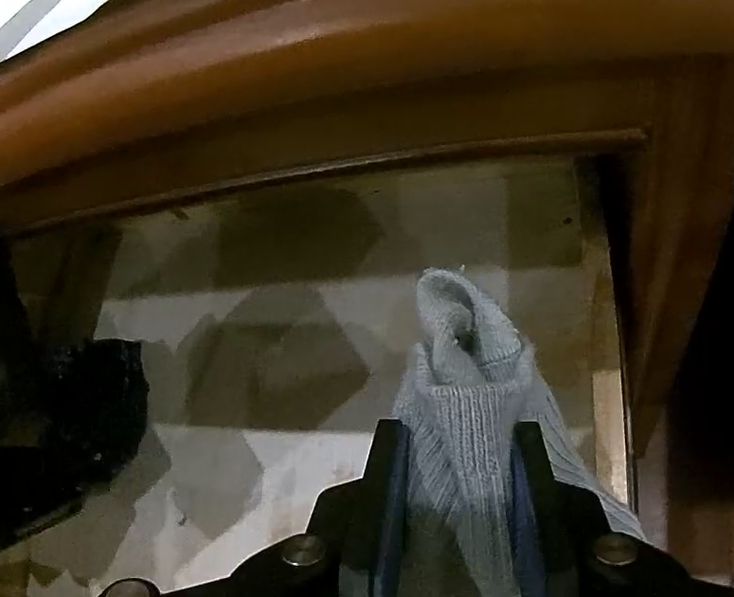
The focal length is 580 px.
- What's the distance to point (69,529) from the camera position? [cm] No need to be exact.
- I'd say 32cm.
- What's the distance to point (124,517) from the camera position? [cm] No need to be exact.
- I'd say 31cm.
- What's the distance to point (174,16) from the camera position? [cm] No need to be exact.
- I'd say 9cm.
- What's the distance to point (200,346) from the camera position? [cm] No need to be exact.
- I'd say 34cm.
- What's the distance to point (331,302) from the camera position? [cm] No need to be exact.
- I'd say 32cm.
